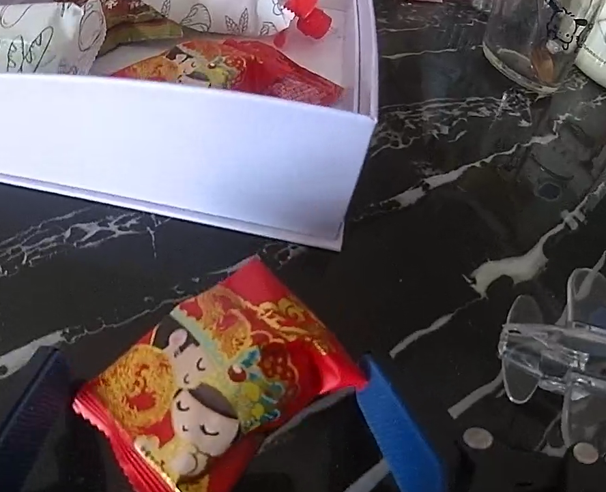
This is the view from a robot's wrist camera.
(1) the surface at (259, 490) vs the surface at (452, 350), which is further away
a: the surface at (259, 490)
b: the surface at (452, 350)
Solution: b
(2) the surface at (401, 232) vs the surface at (31, 144), which is further away
a: the surface at (31, 144)
b: the surface at (401, 232)
Solution: b
(3) the surface at (356, 199) vs the surface at (180, 35), which is further away
a: the surface at (180, 35)
b: the surface at (356, 199)
Solution: a
(4) Compute the depth of the surface at (384, 172) in camera coordinates.
a: 0.188 metres
b: 0.091 metres
Solution: a
(5) Next, the distance between the surface at (401, 232) and the surface at (384, 172).
a: 0.058 metres
b: 0.012 metres
c: 0.020 metres
d: 0.034 metres
Solution: d
(6) For the log: distance between the surface at (180, 35) and the surface at (356, 199)?
a: 0.144 metres
b: 0.395 metres
c: 0.239 metres
d: 0.653 metres
Solution: a
(7) Determine the distance from the surface at (31, 144) to the surface at (452, 350).
a: 0.175 metres
b: 0.040 metres
c: 0.084 metres
d: 0.019 metres
Solution: a
